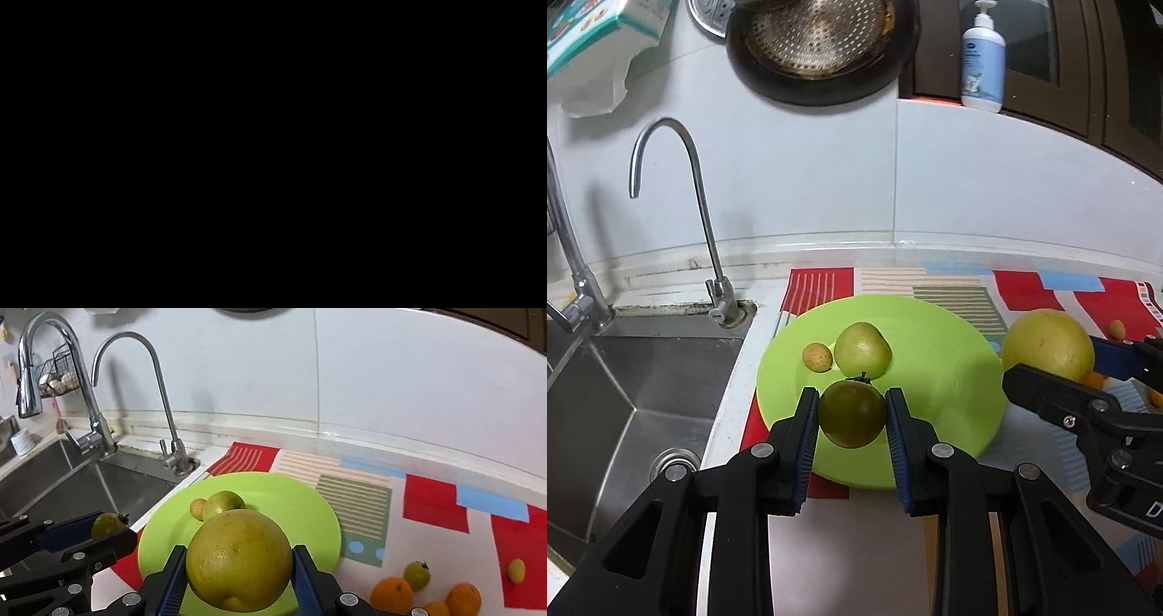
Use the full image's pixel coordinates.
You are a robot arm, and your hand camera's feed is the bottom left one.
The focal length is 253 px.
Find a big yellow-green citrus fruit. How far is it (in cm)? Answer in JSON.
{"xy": [238, 560], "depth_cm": 9.5}
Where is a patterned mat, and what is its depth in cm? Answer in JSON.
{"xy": [433, 504], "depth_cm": 27.0}
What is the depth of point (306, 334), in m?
0.307
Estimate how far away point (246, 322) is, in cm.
33.6
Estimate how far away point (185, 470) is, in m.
0.454
